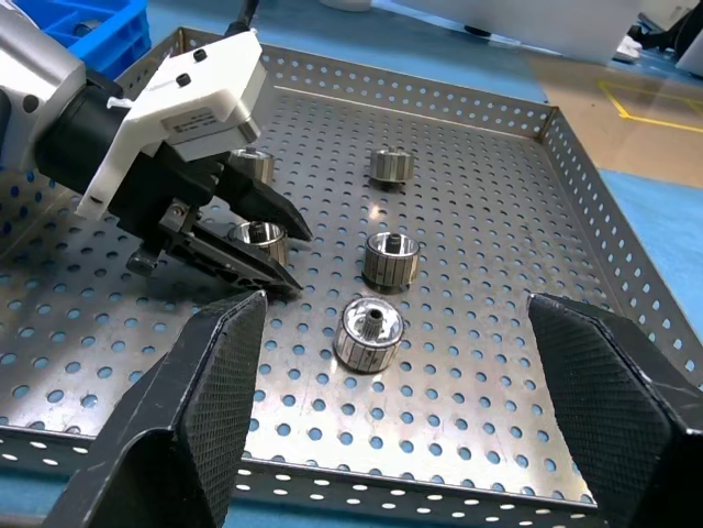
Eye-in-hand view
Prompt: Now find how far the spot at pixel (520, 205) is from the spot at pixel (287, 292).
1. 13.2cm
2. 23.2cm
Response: 2. 23.2cm

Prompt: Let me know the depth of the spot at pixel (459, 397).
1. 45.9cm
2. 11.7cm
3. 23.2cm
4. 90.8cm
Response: 3. 23.2cm

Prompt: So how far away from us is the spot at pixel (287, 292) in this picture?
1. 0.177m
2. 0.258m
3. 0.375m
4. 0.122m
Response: 2. 0.258m

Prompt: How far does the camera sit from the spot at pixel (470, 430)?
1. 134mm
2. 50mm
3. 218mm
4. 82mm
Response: 3. 218mm

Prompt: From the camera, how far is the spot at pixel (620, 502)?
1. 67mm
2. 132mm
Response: 1. 67mm

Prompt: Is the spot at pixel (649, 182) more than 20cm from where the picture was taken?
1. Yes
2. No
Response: 1. Yes

